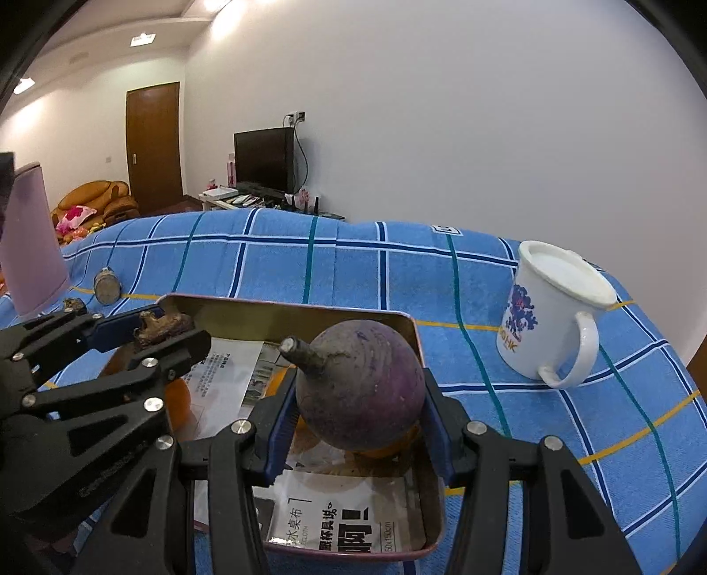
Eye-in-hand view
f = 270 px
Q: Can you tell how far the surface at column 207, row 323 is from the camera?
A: 201 millimetres
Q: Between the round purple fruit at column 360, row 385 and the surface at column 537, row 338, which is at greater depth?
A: the surface at column 537, row 338
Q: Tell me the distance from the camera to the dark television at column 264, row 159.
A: 1630 millimetres
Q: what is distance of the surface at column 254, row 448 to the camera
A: 69 millimetres
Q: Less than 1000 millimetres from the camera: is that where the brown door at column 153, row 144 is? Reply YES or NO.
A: NO
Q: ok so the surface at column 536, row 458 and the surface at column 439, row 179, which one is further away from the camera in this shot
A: the surface at column 439, row 179
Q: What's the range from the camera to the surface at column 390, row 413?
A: 83 millimetres
